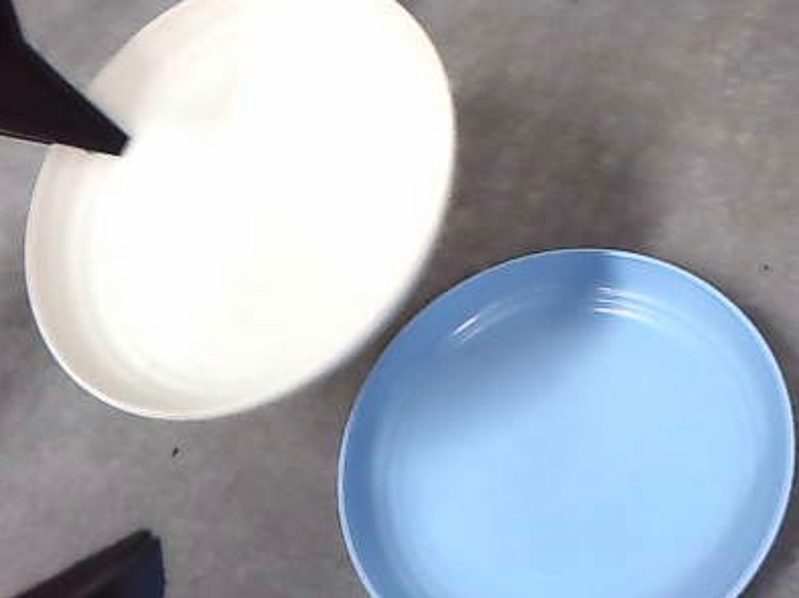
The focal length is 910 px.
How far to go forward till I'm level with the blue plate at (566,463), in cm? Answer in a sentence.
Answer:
The along-axis distance from the fingertips to the blue plate works out to 25.4 centimeters.
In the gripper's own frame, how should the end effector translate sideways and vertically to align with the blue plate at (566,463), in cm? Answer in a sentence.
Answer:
To line the gripper up with the blue plate at (566,463) in its own frame, it should move 3.1 centimeters to the right and 12.7 centimeters down.
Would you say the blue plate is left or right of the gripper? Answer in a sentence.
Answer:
With the gripper as reference, the blue plate sits to the right.
